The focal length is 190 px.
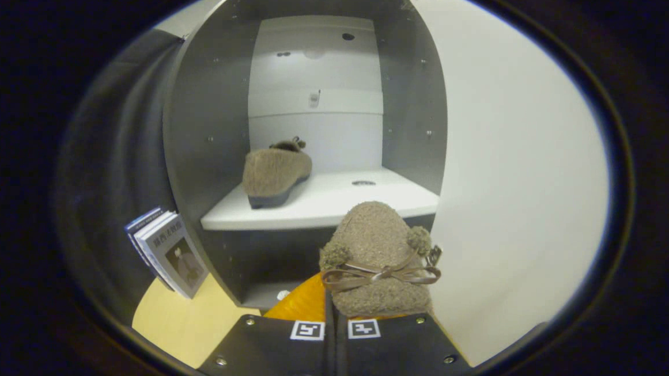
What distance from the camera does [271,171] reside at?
0.691ft

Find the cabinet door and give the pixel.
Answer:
[511,173]

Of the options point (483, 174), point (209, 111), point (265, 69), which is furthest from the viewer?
point (265, 69)

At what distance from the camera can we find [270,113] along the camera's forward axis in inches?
16.29

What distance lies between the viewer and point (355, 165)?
49.3cm

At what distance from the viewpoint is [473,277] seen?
0.550 ft

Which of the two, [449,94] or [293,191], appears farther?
[293,191]

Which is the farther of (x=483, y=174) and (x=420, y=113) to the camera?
(x=420, y=113)

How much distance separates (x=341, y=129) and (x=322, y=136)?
5.0 centimetres

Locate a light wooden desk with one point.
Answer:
[177, 323]

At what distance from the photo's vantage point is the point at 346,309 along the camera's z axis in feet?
0.285

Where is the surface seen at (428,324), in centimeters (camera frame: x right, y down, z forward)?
(4.4, 7.3, 5.7)

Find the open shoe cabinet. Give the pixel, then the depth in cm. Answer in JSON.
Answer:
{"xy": [206, 127], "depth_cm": 20.7}

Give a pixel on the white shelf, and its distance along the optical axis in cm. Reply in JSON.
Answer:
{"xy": [333, 204], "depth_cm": 24.2}

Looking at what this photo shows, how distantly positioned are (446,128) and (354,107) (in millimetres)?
274

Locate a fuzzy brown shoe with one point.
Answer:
(376,253)

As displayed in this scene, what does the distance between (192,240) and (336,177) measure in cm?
29.9

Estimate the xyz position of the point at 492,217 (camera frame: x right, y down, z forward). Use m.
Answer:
(0.177, 0.035, 0.154)

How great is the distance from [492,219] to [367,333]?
192 mm

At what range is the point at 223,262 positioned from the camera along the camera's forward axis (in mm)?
224

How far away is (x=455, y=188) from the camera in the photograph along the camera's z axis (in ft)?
0.709

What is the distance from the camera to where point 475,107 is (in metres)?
0.156
